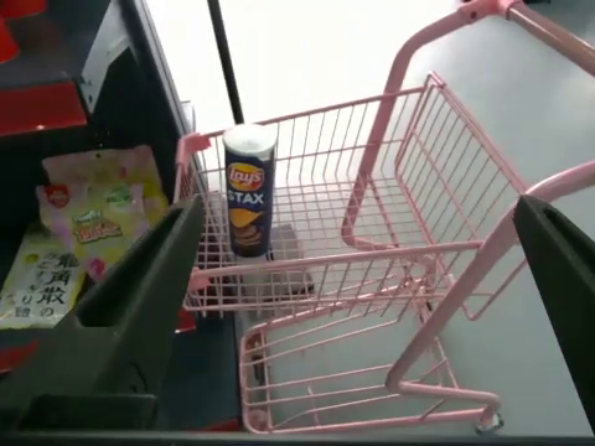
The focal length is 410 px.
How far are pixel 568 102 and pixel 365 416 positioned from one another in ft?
6.84

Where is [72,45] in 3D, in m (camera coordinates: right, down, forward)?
(-0.248, -0.197, 0.464)

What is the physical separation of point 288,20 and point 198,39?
2.706ft

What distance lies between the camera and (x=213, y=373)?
1041mm

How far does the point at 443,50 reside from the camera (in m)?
2.60

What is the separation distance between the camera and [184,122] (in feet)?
2.52

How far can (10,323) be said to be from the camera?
0.70 metres

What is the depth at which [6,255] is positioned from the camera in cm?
82.1

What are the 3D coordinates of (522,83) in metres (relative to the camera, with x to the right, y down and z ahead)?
(1.315, -0.817, 2.285)

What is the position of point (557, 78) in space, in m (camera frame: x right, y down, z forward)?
(1.543, -0.860, 2.307)

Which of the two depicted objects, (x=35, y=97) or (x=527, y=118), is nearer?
(x=35, y=97)

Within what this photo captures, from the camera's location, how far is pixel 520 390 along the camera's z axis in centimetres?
108.7

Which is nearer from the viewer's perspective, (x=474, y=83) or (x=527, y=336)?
(x=527, y=336)

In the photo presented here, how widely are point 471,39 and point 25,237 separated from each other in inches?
111.65

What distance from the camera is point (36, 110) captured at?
1.370 feet

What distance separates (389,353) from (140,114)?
2.918 ft

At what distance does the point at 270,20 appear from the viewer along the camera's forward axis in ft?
9.28

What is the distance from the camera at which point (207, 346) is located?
1.09 meters

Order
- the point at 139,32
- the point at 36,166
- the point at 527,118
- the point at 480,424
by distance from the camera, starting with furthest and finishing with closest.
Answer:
1. the point at 527,118
2. the point at 480,424
3. the point at 36,166
4. the point at 139,32

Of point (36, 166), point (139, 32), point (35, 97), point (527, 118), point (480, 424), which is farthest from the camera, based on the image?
point (527, 118)

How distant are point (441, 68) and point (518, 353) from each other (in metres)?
1.85

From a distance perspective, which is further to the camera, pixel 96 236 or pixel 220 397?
pixel 220 397

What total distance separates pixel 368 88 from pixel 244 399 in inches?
73.30
